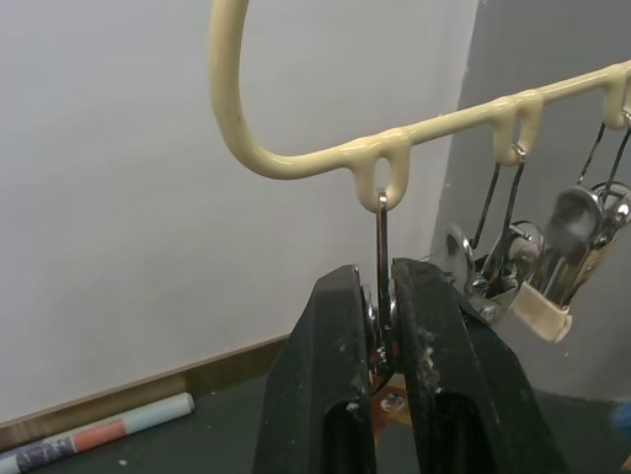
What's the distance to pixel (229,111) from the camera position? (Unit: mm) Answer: approx. 100 millimetres
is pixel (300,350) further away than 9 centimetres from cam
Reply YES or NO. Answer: NO
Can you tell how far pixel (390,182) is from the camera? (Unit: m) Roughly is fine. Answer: approx. 0.12 metres
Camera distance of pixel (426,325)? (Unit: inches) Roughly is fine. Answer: approx. 3 inches
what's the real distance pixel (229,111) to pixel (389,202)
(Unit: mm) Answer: approx. 44 millimetres
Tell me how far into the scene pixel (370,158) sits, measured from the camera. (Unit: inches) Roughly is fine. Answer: approx. 4 inches
